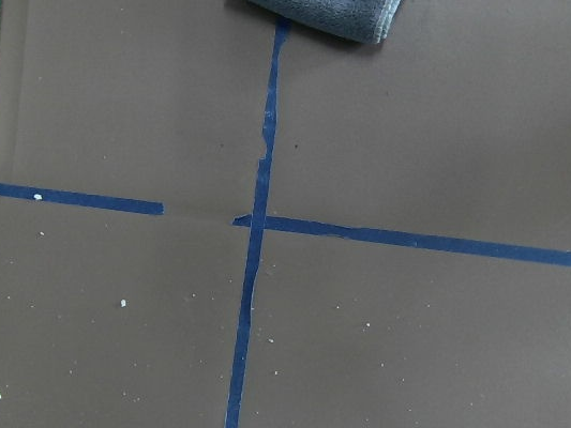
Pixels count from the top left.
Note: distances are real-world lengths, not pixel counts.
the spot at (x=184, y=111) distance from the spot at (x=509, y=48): 23.2 cm
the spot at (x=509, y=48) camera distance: 34.2 cm
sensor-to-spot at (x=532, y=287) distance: 33.9 cm
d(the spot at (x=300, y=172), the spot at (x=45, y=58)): 21.5 cm
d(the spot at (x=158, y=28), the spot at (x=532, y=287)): 32.5 cm
